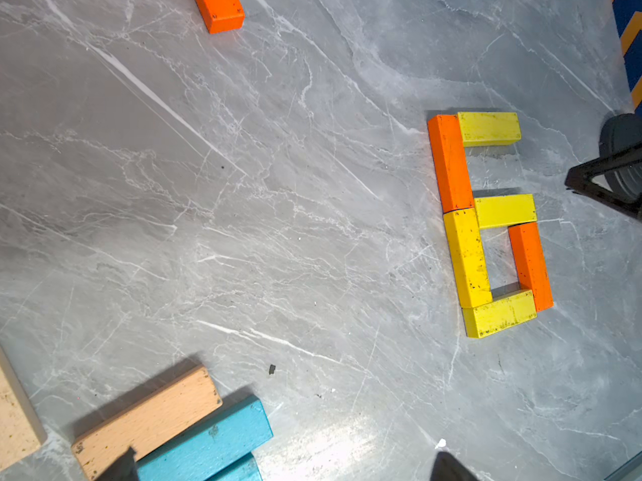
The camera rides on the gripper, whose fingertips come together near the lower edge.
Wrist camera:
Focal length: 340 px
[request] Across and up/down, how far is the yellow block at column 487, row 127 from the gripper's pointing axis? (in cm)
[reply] 21.1 cm right and 6.2 cm up
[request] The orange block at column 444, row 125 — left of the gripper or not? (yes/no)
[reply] no
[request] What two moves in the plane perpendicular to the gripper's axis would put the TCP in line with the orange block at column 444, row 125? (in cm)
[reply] 15.5 cm right and 6.5 cm up
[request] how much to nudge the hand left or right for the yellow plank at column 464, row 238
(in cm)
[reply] 17.4 cm right
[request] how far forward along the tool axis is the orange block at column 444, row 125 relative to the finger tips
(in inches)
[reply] 11.8 in
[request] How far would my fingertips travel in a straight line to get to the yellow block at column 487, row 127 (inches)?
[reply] 15.4 in
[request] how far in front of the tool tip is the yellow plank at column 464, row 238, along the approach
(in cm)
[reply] 25.1 cm
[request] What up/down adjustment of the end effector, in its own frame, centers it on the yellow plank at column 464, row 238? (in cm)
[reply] 2.8 cm down
